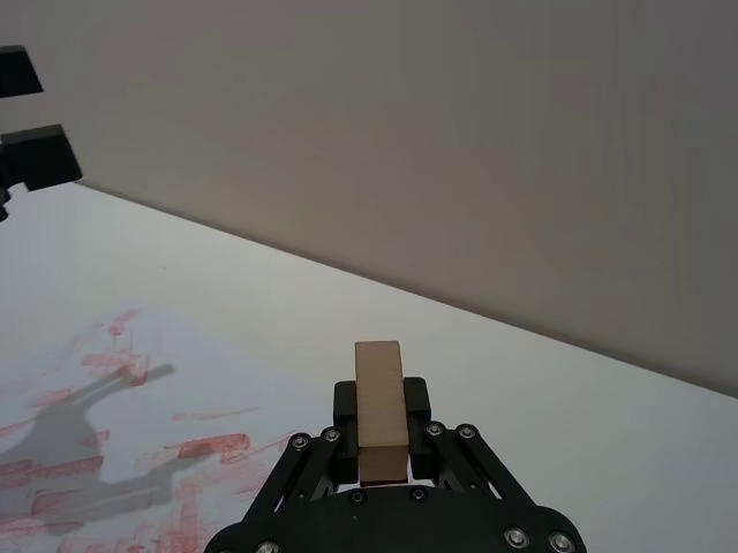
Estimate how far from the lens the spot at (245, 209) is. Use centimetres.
51 cm
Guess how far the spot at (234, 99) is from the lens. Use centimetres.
46 cm
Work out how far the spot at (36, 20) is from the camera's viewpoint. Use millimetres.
517 mm
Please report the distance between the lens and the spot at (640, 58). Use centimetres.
29 cm
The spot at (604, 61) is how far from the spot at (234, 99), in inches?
13 in
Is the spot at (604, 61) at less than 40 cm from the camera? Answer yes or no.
yes
